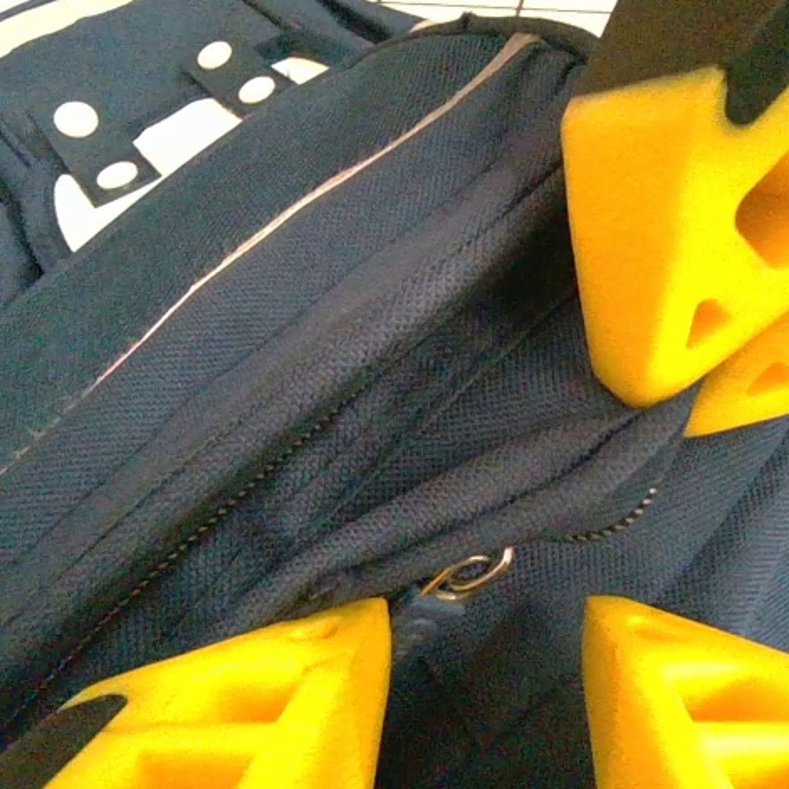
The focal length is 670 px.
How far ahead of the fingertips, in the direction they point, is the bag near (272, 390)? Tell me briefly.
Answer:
1.2 centimeters forward.
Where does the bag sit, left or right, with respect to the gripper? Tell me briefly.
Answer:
Easy: left.
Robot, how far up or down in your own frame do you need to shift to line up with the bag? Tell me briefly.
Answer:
About 3.2 centimeters up.
